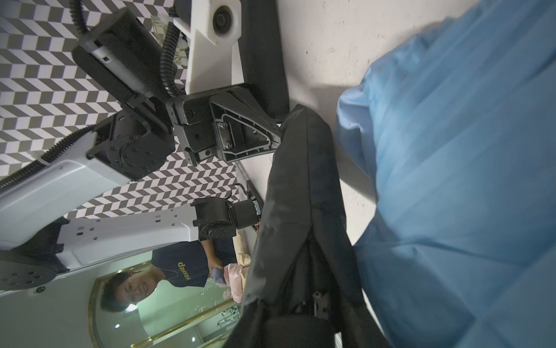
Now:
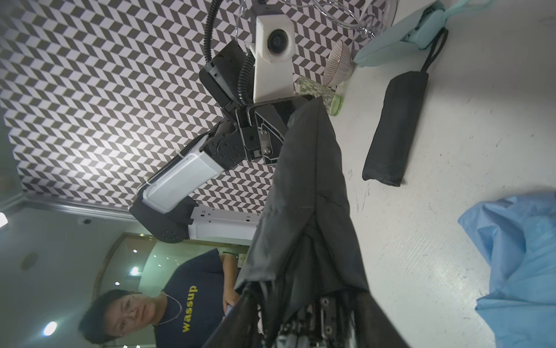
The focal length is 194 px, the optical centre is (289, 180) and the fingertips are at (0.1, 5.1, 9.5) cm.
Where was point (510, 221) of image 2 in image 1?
[369, 107]
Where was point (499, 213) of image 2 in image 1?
[356, 103]
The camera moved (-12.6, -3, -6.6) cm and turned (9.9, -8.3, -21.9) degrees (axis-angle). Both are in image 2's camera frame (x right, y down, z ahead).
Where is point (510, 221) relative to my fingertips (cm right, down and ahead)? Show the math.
In image 1: (369, 107)
Lens distortion: small
Without the rotation = (369, 107) rotated by (-9.9, 8.3, 21.9) degrees = (417, 180)
Parallax in x = 417 - 510 = -93 px
Pixels from centre = 417 - 289 = 128 px
Depth = (focal length × move right - pixels from centre × move ahead) / parallax = (194 × (-12.6) - 128 × (-6.6)) / (-93) = (-2444.4 - (-844.8)) / (-93) = -1599.6 / (-93) = 17.2 cm
Right of the camera ≈ 19.7 cm
Down from the camera ≈ 3.3 cm
Offset = (right, down, depth) - fingertips = (19.7, 3.3, 17.2) - (0.1, 5.1, 9.5) = (19.6, -1.8, 7.7) cm
Would closing now pinch that exact spot? no
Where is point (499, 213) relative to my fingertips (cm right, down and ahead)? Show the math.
In image 1: (356, 103)
Lens distortion: small
Without the rotation = (356, 103) rotated by (-9.9, 8.3, 21.9) degrees = (404, 171)
Parallax in x = 404 - 499 = -95 px
Pixels from centre = 404 - 289 = 115 px
Depth = (focal length × move right - pixels from centre × move ahead) / parallax = (194 × (-12.6) - 115 × (-6.6)) / (-95) = (-2444.4 - (-759)) / (-95) = -1685.4 / (-95) = 17.7 cm
Right of the camera ≈ 19.2 cm
Down from the camera ≈ 2.8 cm
Offset = (right, down, depth) - fingertips = (19.2, 2.8, 17.7) - (0.1, 5.1, 9.5) = (19.1, -2.3, 8.2) cm
Would closing now pinch that exact spot? no
